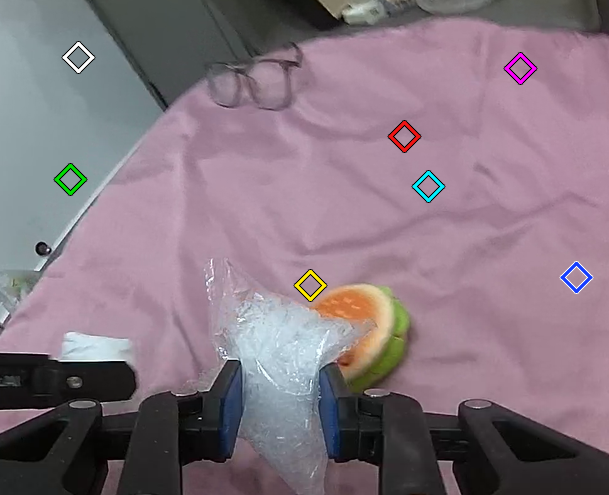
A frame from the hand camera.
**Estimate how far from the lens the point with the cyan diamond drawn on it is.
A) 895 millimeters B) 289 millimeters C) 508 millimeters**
B

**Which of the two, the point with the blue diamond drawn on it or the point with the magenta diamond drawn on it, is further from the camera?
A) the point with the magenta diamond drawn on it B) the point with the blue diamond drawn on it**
A

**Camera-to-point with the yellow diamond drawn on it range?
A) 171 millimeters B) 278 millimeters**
B

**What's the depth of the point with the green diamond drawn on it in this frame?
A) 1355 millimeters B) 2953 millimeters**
A

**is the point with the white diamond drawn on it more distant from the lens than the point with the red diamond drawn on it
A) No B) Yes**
B

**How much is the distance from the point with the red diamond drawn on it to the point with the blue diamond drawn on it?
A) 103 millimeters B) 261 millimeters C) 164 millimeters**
C

